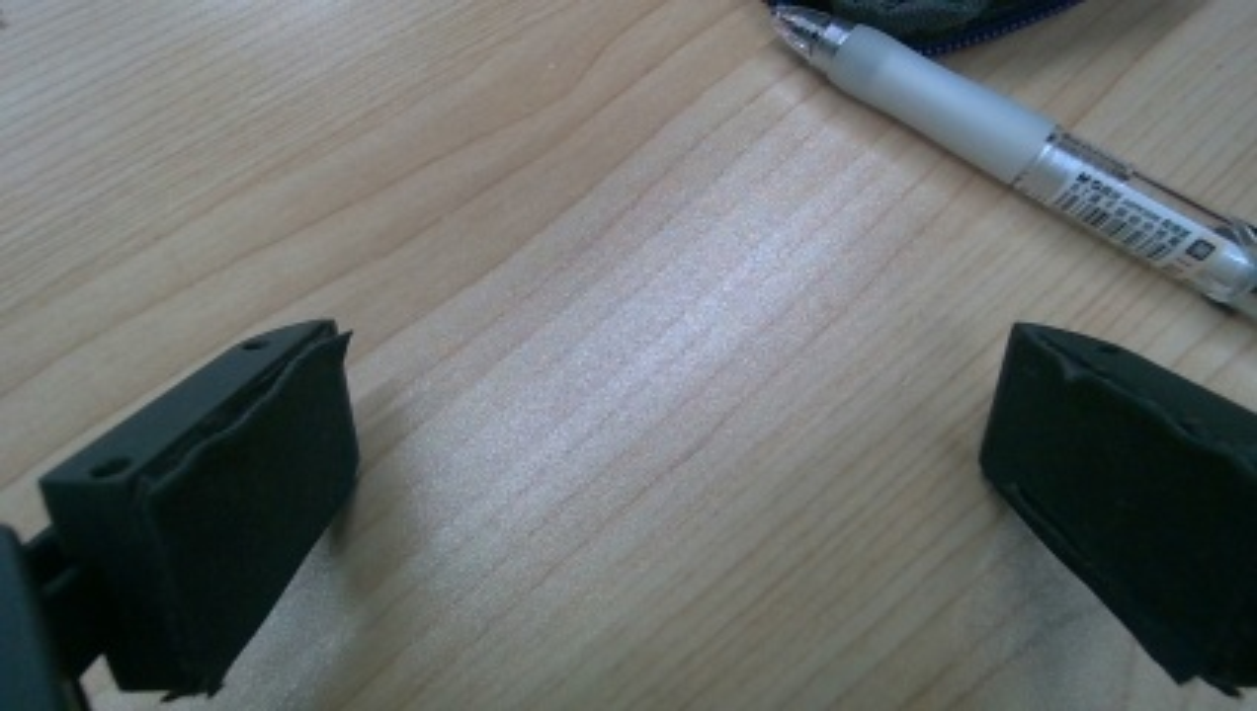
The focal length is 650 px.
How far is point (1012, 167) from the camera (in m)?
0.112
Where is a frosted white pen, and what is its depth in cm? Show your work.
Location: (1193, 244)
Edges: (1004, 181), (1039, 116)
Size in pixels = sqrt((1039 - 1004)**2 + (181 - 116)**2) = 74 px
Real size ~ 1.2 cm
Depth = focal length * real size / size in pixels = 650 * 1.2 / 74 = 10.5 cm
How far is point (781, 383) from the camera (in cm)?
10.3
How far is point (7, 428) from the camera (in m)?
0.099
